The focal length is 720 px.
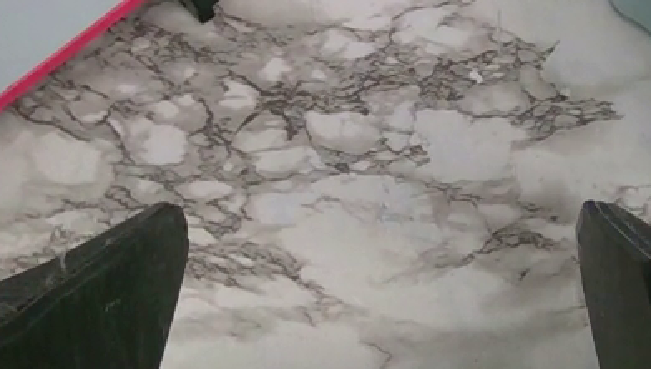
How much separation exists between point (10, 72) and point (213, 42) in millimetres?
97

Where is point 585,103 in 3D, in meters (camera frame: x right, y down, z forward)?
(0.153, -0.047, 0.405)

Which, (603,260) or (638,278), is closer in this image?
(638,278)

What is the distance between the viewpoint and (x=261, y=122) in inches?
14.96

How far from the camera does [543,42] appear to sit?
409 millimetres

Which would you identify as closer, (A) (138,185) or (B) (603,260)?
(B) (603,260)

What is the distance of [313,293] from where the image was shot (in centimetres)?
36.7

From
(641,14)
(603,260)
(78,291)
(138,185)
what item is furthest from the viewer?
(641,14)

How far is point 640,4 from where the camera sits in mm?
393

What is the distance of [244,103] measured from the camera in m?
0.381

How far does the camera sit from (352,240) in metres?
0.374

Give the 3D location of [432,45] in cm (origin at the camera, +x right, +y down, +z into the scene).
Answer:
(6.1, -7.9, 39.9)

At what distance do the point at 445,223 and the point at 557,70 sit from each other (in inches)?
4.55

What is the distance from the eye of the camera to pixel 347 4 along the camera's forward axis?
39.8 centimetres

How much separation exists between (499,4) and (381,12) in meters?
0.072

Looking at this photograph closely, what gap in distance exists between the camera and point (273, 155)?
1.238 feet

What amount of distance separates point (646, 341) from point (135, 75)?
31.7 centimetres

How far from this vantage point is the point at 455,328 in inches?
14.65

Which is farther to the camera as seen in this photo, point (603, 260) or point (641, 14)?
point (641, 14)

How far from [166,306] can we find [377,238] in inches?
9.36

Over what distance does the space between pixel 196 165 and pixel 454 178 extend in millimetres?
134

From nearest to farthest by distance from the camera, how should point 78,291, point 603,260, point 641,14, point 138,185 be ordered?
point 78,291 → point 603,260 → point 138,185 → point 641,14

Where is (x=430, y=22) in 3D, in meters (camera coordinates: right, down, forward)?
(0.061, -0.093, 0.403)
